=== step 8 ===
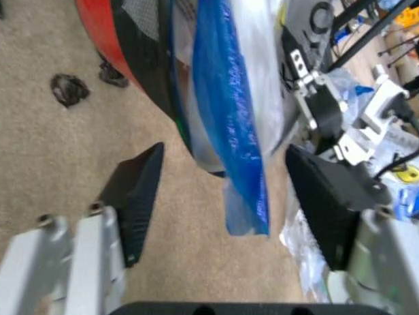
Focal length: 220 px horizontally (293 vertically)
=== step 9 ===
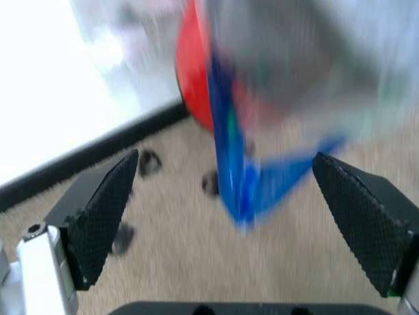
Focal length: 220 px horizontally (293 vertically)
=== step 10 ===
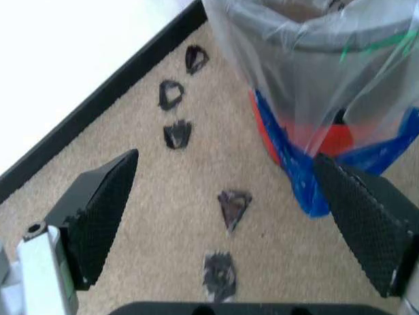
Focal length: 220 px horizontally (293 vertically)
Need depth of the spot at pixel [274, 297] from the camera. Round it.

33 centimetres.

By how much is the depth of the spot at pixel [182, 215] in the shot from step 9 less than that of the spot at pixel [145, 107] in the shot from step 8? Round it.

7 centimetres.

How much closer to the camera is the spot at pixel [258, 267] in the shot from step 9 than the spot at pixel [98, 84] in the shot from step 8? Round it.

6 centimetres.

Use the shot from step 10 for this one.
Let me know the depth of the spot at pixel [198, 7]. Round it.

48 centimetres.

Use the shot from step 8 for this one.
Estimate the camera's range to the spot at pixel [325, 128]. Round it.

24 centimetres.

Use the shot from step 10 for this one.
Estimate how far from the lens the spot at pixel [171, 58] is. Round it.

51 centimetres.

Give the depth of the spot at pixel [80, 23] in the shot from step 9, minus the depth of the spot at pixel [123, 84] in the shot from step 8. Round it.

-16 centimetres.

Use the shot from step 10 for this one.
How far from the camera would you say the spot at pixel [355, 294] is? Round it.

30 centimetres.

